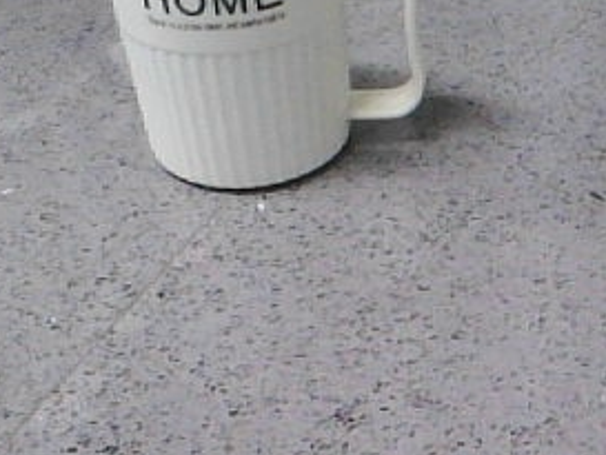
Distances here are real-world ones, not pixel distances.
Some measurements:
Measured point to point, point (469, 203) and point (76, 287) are 5.2 inches apart.
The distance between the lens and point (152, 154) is 16.4 inches.
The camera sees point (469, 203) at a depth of 14.6 inches.
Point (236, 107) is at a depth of 14.4 inches.
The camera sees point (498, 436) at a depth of 11.0 inches.
